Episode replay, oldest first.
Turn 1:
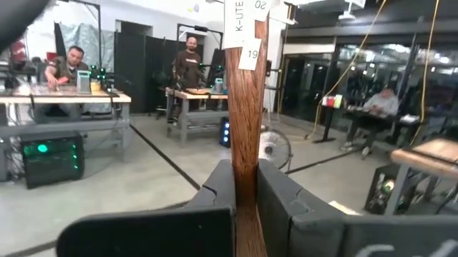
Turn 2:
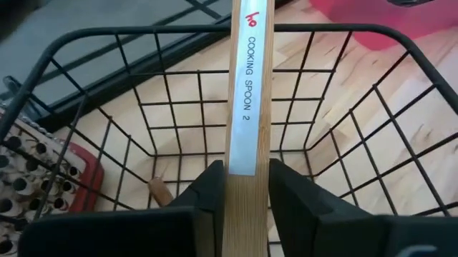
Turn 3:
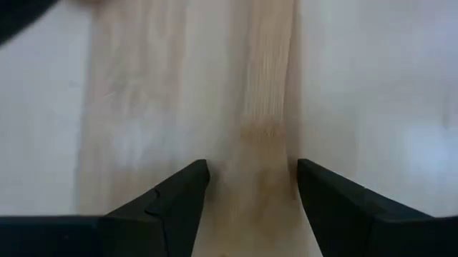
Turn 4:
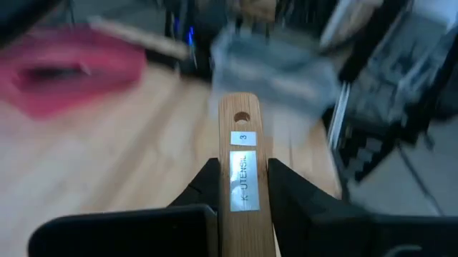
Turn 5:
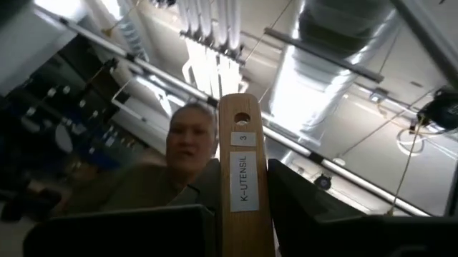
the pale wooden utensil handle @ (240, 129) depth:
0.4 feet
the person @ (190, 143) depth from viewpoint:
2.1 feet
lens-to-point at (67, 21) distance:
10.4 feet
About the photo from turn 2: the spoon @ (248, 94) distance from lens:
0.3 feet
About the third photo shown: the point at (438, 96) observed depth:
0.3 feet
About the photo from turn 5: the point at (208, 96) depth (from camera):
8.8 feet
